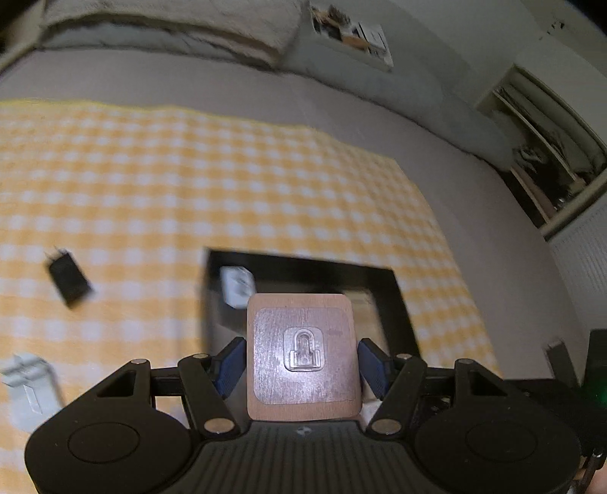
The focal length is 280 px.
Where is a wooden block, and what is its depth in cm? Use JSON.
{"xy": [302, 361], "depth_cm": 12.7}
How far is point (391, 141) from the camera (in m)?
0.700
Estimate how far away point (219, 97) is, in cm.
46.9
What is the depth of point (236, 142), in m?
0.408
